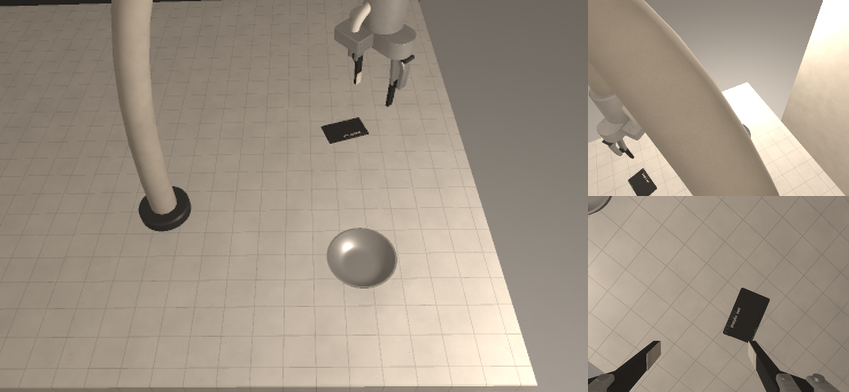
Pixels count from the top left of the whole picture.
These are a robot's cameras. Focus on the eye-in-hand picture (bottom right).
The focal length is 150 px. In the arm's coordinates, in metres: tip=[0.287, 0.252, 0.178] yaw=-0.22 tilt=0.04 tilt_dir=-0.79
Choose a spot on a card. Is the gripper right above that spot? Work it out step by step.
Card: pixel (746, 315)
Where the gripper would land: (708, 313)
Error right in the picture ~ 0.065 m
Error up in the picture ~ -0.004 m
Picture right, in the arm's axes = (cos(yaw), sin(yaw)) = (cos(-0.22), sin(-0.22)) = (0.976, -0.218)
Picture up, in the arm's axes = (-sin(yaw), cos(yaw)) = (0.218, 0.976)
Move = error right * picture right + error up * picture up = 0.065 * (0.976, -0.218) + (-0.004) * (0.218, 0.976) = (0.063, -0.018) m
Target = tip + move = (0.287, 0.252) + (0.063, -0.018) = (0.350, 0.234) m
Distance to move = sqrt(0.063**2 + (-0.018)**2) = 0.066 m
Lined up (within 0.02 m)? 0.066 >= 0.02, so no
